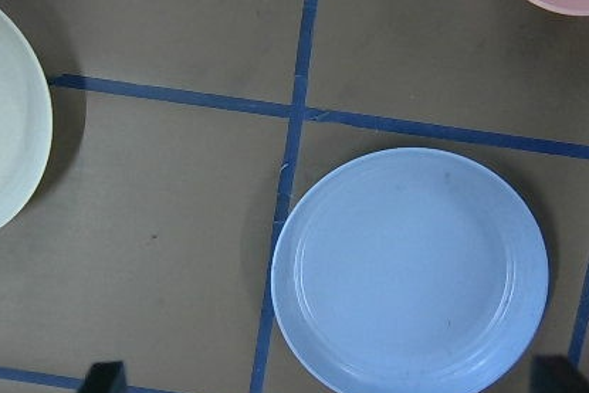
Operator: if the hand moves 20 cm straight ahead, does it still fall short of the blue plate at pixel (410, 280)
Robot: yes
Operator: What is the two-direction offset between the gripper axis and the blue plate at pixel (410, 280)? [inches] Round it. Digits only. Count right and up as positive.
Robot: [4, -4]
